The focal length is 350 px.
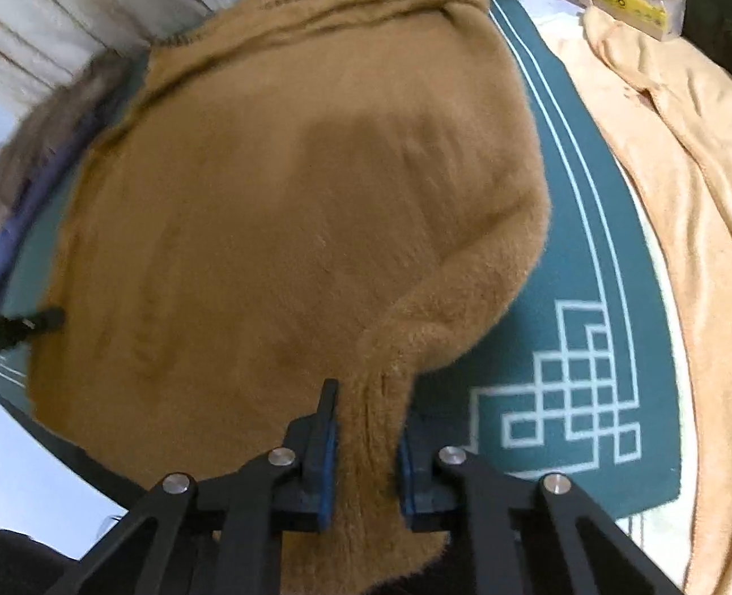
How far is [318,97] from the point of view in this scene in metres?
0.228

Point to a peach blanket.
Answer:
[712, 265]

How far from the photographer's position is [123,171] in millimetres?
256

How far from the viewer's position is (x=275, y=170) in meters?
0.213

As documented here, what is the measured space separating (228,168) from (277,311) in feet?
0.396

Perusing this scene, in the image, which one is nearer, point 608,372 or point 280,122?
point 608,372

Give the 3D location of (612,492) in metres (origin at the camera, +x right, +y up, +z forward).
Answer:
(0.139, -0.111, 0.136)

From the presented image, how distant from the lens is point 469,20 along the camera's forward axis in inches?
8.81

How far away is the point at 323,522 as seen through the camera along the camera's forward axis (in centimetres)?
6.7

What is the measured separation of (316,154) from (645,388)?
0.829 ft

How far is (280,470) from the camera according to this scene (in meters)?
0.074

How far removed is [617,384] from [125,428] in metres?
0.304

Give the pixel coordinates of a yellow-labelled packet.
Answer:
(632, 0)

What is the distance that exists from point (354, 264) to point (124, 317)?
0.163 m

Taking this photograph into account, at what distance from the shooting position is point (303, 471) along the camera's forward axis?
0.250ft

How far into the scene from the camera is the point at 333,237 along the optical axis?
0.189 metres

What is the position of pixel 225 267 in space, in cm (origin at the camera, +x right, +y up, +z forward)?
(-8.5, 1.8, 19.9)

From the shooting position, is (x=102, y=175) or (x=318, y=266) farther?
(x=102, y=175)
